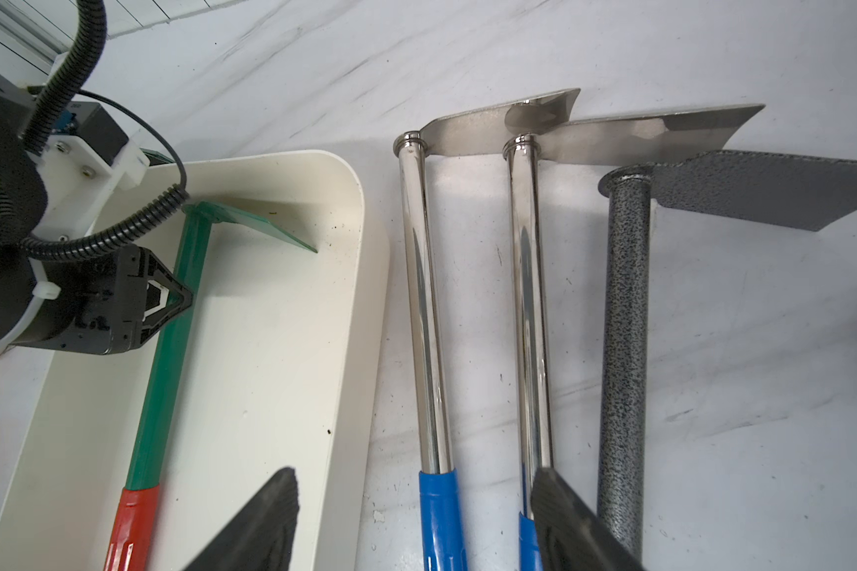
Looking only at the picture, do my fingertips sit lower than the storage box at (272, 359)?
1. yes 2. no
1. yes

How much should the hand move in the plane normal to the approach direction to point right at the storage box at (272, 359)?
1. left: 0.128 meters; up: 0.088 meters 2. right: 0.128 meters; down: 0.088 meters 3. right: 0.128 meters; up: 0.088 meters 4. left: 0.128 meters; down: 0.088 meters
4. left: 0.128 meters; down: 0.088 meters

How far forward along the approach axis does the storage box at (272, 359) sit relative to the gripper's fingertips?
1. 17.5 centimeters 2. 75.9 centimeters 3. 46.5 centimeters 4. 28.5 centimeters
1. 17.5 centimeters

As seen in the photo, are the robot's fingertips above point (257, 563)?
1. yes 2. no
1. yes

